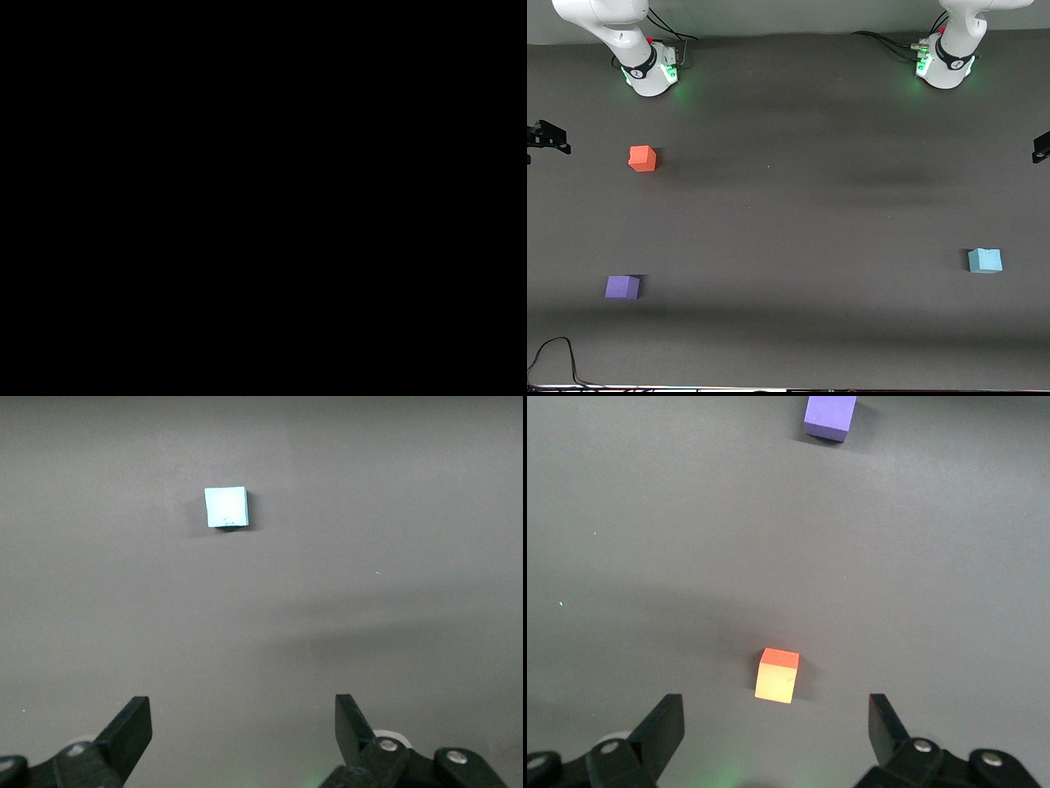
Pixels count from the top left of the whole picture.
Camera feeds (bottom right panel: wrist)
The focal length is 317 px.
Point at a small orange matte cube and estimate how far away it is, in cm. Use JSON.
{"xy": [777, 675], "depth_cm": 49.6}
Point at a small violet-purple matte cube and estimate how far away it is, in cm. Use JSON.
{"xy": [830, 416], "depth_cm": 41.4}
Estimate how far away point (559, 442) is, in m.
0.504
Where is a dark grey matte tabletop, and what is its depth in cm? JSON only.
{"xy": [952, 576], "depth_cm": 50.3}
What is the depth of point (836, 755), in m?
0.588
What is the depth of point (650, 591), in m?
0.546
